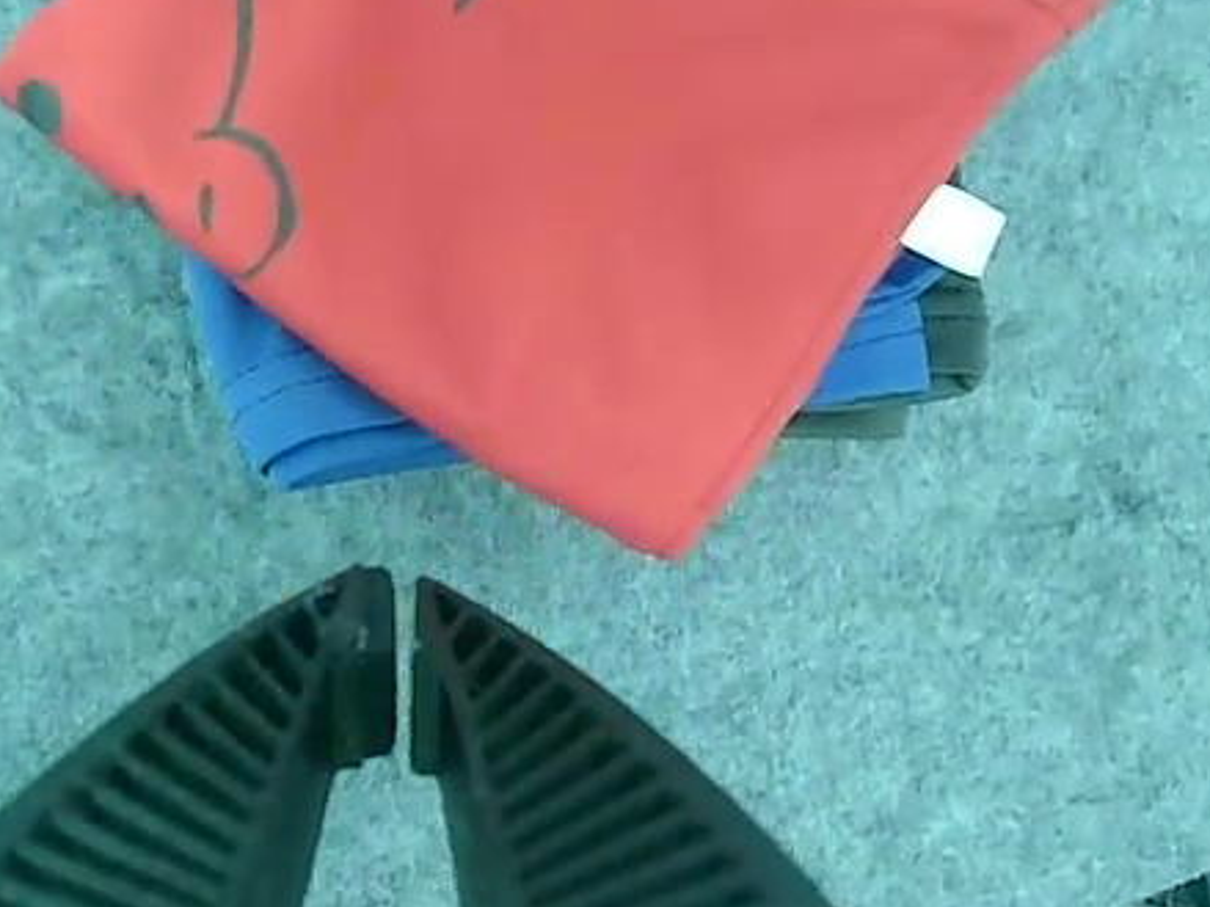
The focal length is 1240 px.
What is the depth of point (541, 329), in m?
0.217
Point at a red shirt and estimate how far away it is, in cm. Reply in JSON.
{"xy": [558, 73], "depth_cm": 22.7}
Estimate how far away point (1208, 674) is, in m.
0.318
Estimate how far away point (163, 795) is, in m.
0.096
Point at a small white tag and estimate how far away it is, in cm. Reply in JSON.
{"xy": [957, 227], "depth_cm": 23.2}
